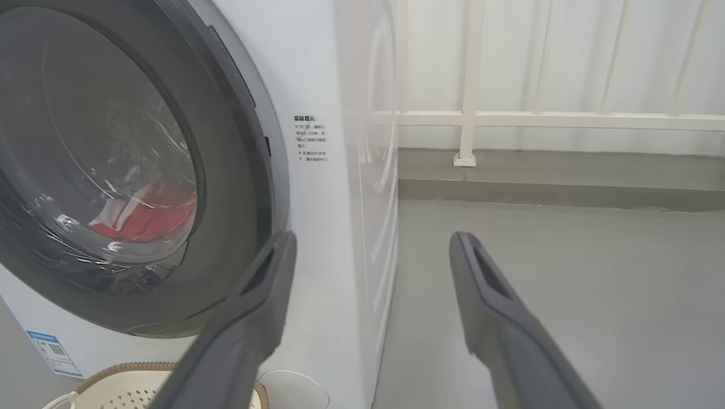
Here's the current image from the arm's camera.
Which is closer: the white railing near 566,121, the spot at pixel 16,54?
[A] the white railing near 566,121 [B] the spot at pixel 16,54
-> [B] the spot at pixel 16,54
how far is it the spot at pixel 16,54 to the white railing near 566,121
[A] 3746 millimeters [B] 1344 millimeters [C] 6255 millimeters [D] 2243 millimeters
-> [B] 1344 millimeters
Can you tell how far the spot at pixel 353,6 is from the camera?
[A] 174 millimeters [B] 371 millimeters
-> [B] 371 millimeters
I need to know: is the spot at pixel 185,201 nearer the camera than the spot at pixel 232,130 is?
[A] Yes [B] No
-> [B] No
